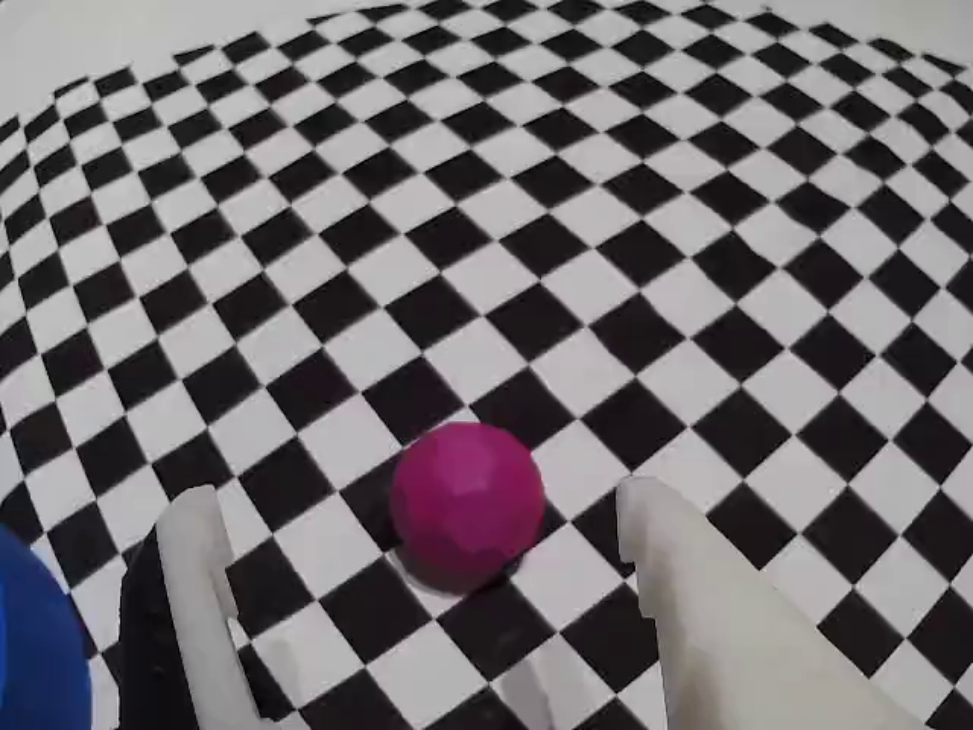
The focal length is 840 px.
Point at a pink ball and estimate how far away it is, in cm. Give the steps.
Location: (469, 504)
Opposite edges: (393, 527), (542, 484)
Apparent size = √((542 - 393)² + (527 - 484)²) = 155 px
True size ≈ 3.3 cm
Depth = focal length · true size / apparent size = 840 · 3.3 / 155 = 17.9 cm
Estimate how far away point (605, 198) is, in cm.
25.8
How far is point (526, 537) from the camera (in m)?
0.17
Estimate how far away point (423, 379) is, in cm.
21.8
